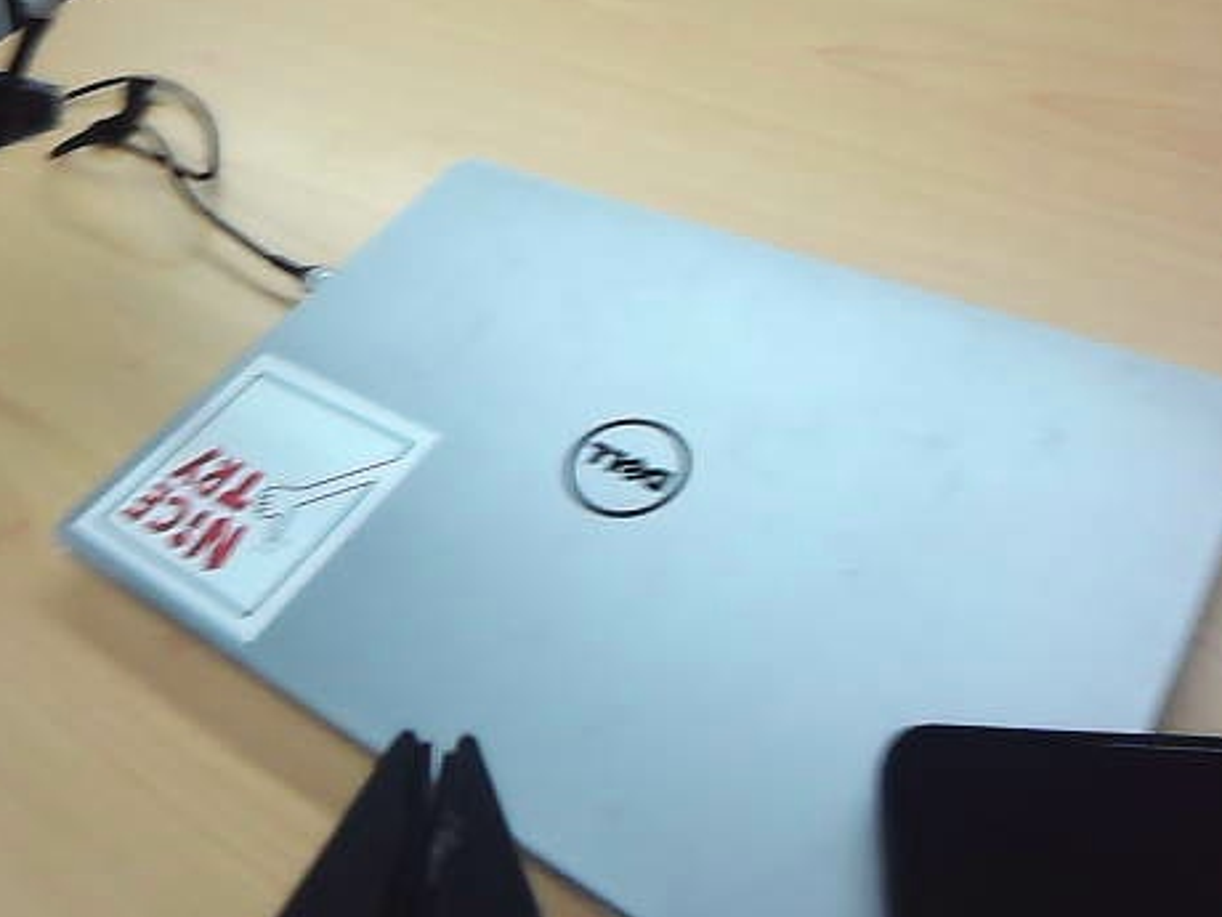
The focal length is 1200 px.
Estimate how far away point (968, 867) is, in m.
0.270
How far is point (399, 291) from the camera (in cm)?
46.8
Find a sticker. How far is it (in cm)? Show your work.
Pixel: (259, 487)
Opposite edges: (157, 588), (346, 390)
Span in pixels = √((346 − 157)² + (588 − 390)²) = 274 px
True span ≈ 9.1 cm
Distance from the camera = focal length × true span / span in pixels = 1200 × 9.1 / 274 = 39.9 cm
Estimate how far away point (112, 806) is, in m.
0.352
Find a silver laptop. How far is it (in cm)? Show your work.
Pixel: (660, 506)
Opposite edges: (165, 428), (1152, 724)
Span in pixels = √((1152 − 165)² + (724 − 428)²) = 1030 px
True span ≈ 32.1 cm
Distance from the camera = focal length × true span / span in pixels = 1200 × 32.1 / 1030 = 37.4 cm
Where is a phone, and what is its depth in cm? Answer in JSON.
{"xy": [1032, 841], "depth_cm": 27.3}
